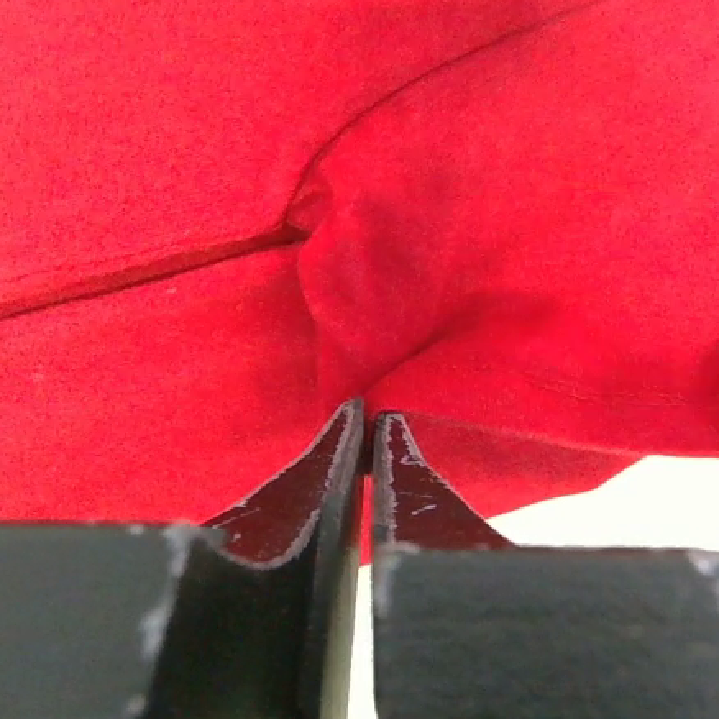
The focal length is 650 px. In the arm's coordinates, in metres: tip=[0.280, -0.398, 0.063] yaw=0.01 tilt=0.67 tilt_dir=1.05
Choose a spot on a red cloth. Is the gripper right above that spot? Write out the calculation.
Red cloth: pixel (577, 207)
Spot straight below the gripper: (340, 380)
Gap right in the image ≈ 0.073 m
Gap up in the image ≈ 0.043 m
Image right, in the arm's axes = (cos(yaw), sin(yaw)) = (cos(0.01), sin(0.01)) = (1.000, 0.010)
Image up, in the arm's axes = (-sin(yaw), cos(yaw)) = (-0.010, 1.000)
Move = gap right × image right + gap up × image up = 0.073 × (1.000, 0.010) + 0.043 × (-0.010, 1.000) = (0.073, 0.044) m
Goal = tip + move = (0.280, -0.398) + (0.073, 0.044) = (0.353, -0.354) m
Length of the move = √(0.073² + 0.044²) = 0.085 m
Lined up (within 0.02 m)? 0.085 ≥ 0.02, so no
